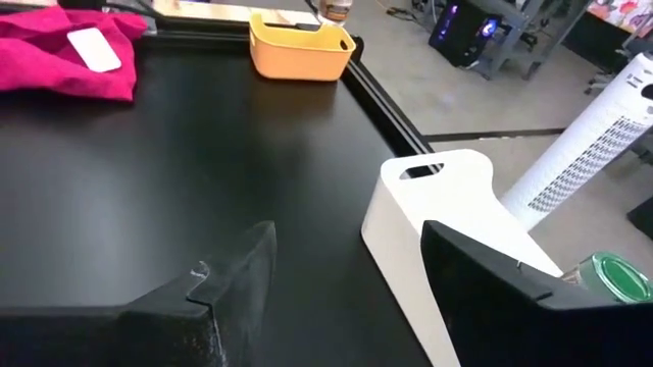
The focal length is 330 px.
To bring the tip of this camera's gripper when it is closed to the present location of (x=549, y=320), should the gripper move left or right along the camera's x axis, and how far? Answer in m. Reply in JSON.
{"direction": "right", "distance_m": 0.027}

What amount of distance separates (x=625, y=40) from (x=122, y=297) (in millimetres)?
4747

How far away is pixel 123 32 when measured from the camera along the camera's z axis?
0.427 m

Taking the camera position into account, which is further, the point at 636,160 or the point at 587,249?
the point at 636,160

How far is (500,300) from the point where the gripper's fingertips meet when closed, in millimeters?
49

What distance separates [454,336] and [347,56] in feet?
1.563

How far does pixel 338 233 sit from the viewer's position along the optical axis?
0.332 metres

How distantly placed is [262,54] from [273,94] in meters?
0.056

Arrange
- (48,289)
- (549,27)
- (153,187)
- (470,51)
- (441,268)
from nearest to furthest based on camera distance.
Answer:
1. (441,268)
2. (48,289)
3. (153,187)
4. (470,51)
5. (549,27)

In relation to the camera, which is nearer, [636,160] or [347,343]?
[347,343]

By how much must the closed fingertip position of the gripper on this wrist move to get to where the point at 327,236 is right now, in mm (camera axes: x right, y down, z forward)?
(-8, 35, 217)

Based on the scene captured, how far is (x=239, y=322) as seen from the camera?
2.81 inches

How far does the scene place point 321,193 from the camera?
1.198ft

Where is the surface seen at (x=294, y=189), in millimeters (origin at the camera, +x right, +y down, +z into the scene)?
(-32, 8, 359)

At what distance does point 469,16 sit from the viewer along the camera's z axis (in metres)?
2.864

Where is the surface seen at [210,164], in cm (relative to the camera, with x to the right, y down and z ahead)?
(-12.1, -1.8, 35.4)

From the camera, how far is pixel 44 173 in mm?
296

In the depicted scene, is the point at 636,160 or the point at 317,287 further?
the point at 636,160

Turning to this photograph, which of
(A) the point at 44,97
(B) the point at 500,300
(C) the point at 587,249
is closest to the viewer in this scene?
(B) the point at 500,300

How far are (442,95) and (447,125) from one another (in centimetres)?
42.4

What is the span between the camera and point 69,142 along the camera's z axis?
0.328 metres

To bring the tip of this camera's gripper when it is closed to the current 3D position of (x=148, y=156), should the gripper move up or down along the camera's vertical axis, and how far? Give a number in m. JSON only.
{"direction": "up", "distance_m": 0.044}

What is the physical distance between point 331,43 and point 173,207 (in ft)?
1.277

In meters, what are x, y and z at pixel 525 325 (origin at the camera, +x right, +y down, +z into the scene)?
(0.037, 0.026, 0.060)

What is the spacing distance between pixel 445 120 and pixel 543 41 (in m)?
2.115

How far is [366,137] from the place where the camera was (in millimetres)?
460

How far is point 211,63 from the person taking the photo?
0.494 metres
